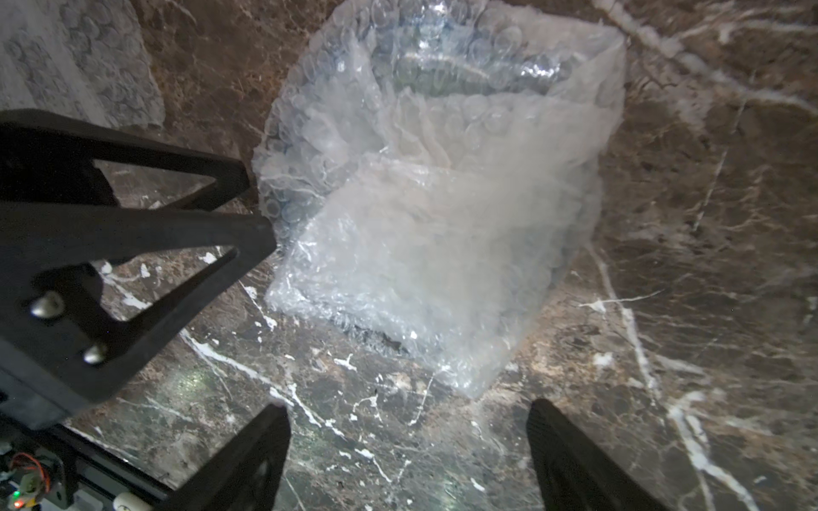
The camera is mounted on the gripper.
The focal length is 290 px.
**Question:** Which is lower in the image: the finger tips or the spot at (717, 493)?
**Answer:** the spot at (717, 493)

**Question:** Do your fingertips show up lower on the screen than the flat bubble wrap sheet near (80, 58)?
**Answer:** yes

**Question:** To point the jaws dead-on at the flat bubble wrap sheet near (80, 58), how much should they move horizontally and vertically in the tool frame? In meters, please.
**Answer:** 0.204 m to the left, 0.110 m up

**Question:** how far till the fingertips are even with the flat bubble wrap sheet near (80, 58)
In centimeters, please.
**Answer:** roughly 14.4 cm

